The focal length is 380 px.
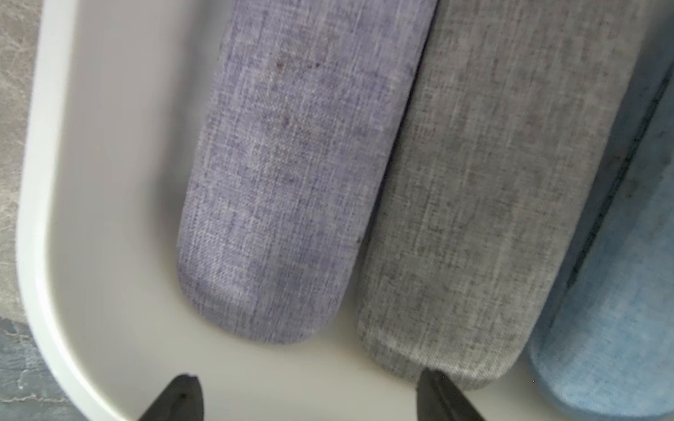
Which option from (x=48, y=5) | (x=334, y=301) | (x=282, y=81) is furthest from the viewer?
(x=334, y=301)

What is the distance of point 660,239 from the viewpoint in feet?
0.403

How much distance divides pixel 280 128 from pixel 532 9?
77 millimetres

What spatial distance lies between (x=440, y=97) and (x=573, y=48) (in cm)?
3.7

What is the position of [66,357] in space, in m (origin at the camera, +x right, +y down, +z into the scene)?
(-0.065, 0.033, 0.089)

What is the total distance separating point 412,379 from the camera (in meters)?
0.140

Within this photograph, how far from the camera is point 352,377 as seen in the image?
0.135m

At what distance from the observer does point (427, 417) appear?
9.4 cm

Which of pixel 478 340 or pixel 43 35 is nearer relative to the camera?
pixel 43 35

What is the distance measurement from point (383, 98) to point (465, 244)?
0.049 m

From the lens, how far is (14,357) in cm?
16.8

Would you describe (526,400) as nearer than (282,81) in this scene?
No

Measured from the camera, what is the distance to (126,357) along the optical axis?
10.0 centimetres

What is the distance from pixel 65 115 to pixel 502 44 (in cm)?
11.4

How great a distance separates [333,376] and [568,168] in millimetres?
95

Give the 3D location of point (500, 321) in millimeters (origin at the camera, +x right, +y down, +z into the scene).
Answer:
(51, 32, 128)

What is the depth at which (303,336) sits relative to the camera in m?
0.129

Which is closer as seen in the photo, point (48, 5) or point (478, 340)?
point (48, 5)

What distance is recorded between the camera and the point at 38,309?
3.40 inches

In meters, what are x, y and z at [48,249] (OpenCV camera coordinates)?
(-0.068, 0.008, 0.085)

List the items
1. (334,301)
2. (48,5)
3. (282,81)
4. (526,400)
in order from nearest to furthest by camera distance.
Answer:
(48,5) < (282,81) < (334,301) < (526,400)

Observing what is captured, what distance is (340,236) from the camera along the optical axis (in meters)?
0.118

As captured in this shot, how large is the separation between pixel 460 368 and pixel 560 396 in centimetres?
3.7
